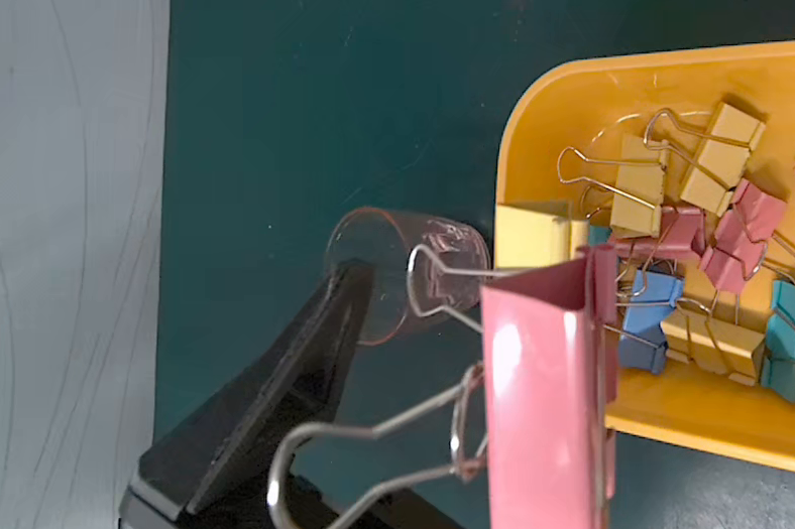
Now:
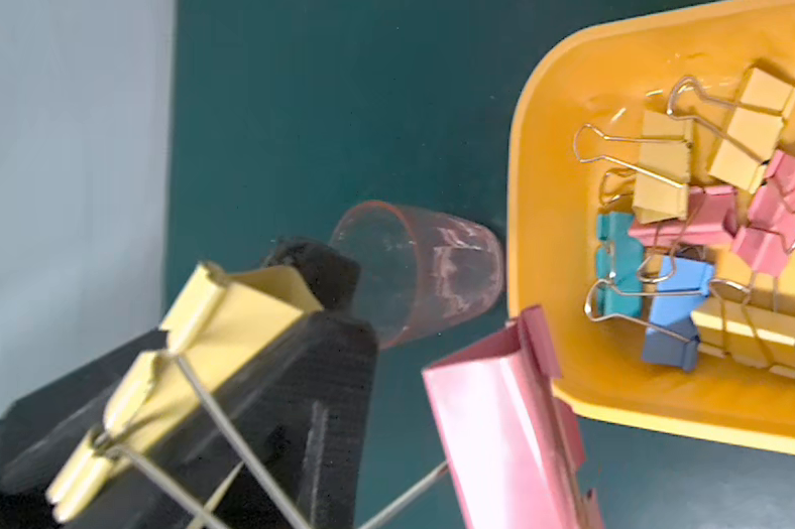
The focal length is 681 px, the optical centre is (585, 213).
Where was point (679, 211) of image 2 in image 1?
[652, 229]
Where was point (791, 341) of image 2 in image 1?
[748, 353]
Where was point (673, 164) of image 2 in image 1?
[648, 187]
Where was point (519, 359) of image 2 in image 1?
moved
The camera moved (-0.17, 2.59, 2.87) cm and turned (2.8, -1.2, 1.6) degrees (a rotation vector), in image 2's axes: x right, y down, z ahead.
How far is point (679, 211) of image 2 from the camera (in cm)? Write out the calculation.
Same point in image 1: (652, 229)
Lens distortion: small
With the camera's turn undone = (652, 229) rotated by (-2.8, 1.2, -1.6) degrees = (667, 260)
Parallax in y = 260 − 211 = 49 px
Pixels from centre = 260 − 213 = 47 px
Depth = (focal length × move down − pixels from centre × move ahead) ÷ parallax = (681 × 2.59 − 47 × 2.87) ÷ 49 = (1763.79 − 134.89) ÷ 49 = 1628.9 ÷ 49 = 33.2 cm
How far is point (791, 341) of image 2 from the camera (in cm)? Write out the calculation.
Same point in image 1: (748, 353)
Lens distortion: small, but non-square pixels can throw off triangulation
Depth by eye ≈ 30.1 cm
